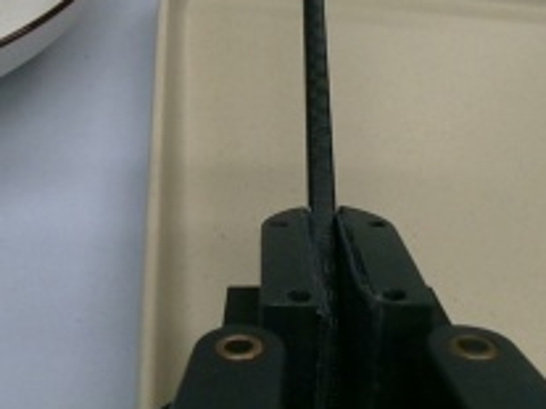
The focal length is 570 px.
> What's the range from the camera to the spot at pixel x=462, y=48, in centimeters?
Maybe 20.6 cm.
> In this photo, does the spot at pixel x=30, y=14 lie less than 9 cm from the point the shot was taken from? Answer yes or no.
no
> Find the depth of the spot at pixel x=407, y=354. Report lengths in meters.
The spot at pixel x=407, y=354 sits about 0.074 m away.
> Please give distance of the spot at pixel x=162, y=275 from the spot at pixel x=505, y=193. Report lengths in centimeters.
The distance is about 10.0 cm.
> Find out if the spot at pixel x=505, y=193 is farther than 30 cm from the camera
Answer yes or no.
no
